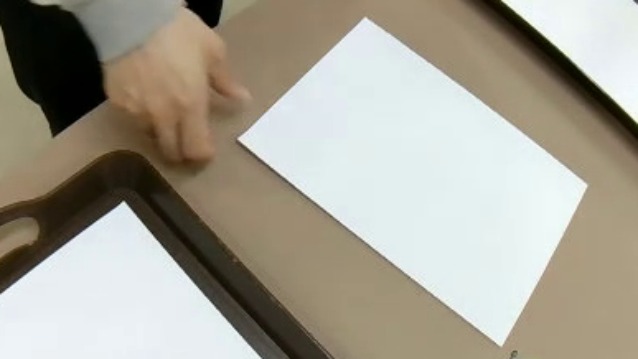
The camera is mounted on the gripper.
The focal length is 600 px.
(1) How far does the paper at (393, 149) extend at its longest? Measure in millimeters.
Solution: The longest visible dimension of the paper at (393, 149) is 295 millimeters.
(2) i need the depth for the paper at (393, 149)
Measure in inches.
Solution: The paper at (393, 149) lies at roughly 21.9 inches from the camera.
